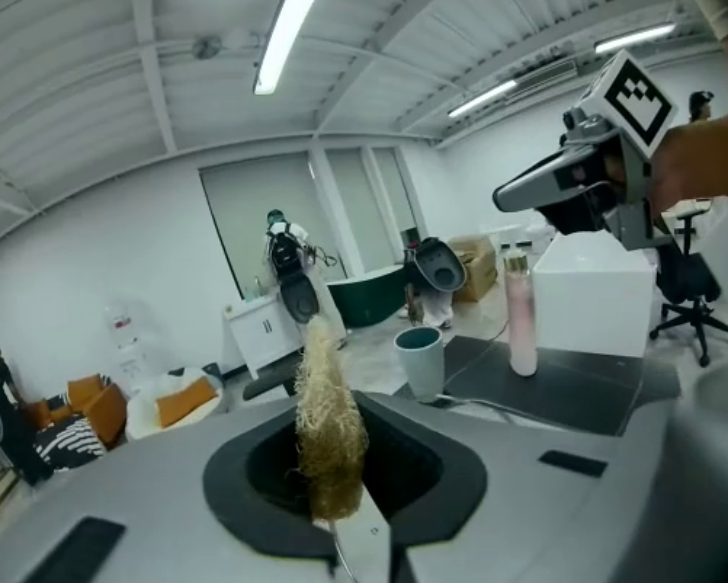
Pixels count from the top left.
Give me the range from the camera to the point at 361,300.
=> about 2.64 m
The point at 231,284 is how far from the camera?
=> about 2.28 m
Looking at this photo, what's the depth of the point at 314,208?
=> about 3.02 m
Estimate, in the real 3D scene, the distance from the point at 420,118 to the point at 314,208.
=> about 2.29 m
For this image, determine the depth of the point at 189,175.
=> about 1.92 m
